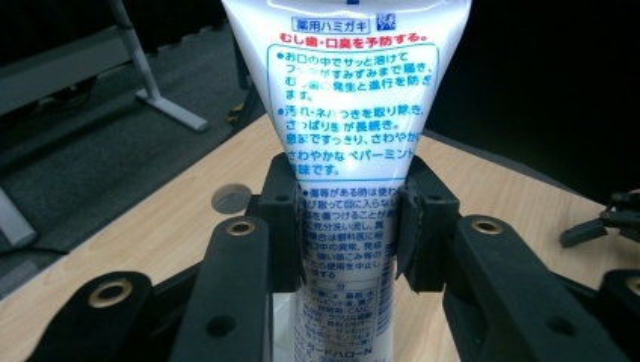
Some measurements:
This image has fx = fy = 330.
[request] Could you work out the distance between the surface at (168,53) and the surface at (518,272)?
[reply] It's about 94.2 inches.
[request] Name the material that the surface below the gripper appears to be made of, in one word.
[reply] Wood
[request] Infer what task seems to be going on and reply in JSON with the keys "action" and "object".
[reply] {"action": "grasping", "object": "toothpaste tube"}
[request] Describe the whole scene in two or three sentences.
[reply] A black two-jawed gripper holds a white tube printed with blue and red Japanese text above a light wood-look surface. A small round, greyish object lies on the surface to the left. Behind it are a dark grey floor, pale metal legs and a black backdrop.
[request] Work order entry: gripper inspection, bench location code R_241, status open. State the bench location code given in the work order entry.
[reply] The bench location code is R_241.
